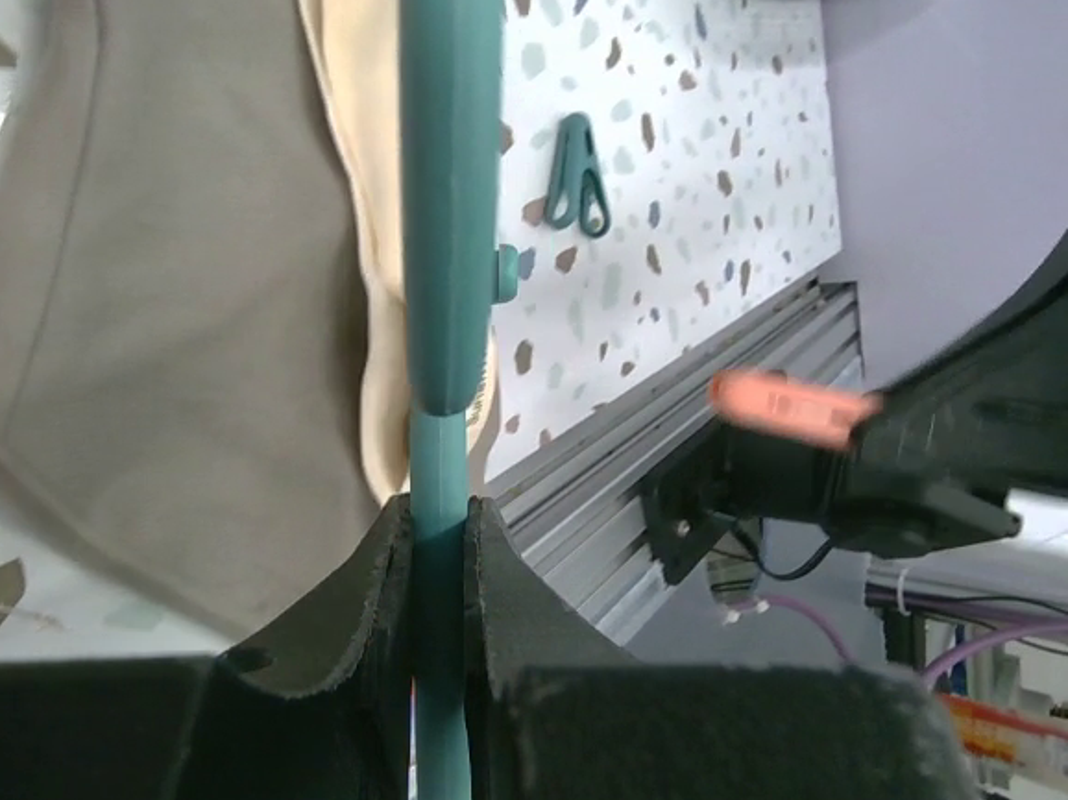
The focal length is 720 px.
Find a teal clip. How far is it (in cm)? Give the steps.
Position in the image: (577, 185)
Edges: (577, 113), (577, 218)
Size in pixels = 218 - 113 = 105 px
True size: about 5.0 cm
Distance = focal length * true size / size in pixels = 720 * 5.0 / 105 = 34.3 cm
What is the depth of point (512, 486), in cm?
32.8
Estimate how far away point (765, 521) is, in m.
0.519
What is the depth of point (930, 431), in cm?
21.6
